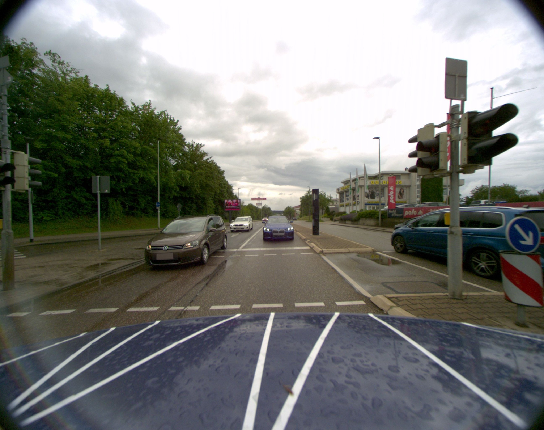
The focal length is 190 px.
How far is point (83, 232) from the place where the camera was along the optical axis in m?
17.8

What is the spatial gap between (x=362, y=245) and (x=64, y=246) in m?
17.0

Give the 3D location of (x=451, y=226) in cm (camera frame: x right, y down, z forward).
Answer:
(275, 14, 295)

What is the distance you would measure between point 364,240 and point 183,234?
10.1m

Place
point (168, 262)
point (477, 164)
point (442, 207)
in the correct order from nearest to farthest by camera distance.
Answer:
point (477, 164)
point (168, 262)
point (442, 207)

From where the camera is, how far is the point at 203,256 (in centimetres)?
604

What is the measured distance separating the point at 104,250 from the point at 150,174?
1611 cm

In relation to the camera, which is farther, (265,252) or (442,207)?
(442,207)

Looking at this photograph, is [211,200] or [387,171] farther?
[387,171]

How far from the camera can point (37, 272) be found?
5.79 m

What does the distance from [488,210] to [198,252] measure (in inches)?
638

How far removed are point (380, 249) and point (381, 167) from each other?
16645 millimetres

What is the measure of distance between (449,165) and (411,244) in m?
4.51

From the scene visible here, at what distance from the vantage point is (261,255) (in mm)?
7825

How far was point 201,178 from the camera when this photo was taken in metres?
32.4

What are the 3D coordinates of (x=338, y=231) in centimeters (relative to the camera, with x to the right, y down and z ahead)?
(637, 136, 1848)

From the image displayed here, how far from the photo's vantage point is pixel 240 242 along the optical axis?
38.8 feet

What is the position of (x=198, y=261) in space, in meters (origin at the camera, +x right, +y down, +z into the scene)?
(-2.24, 1.35, 5.76)

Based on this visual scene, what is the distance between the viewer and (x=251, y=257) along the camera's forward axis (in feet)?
25.1

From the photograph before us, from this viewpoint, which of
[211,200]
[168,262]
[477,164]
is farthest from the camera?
[211,200]

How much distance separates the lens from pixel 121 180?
22608mm

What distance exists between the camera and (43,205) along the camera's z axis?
54.0 feet
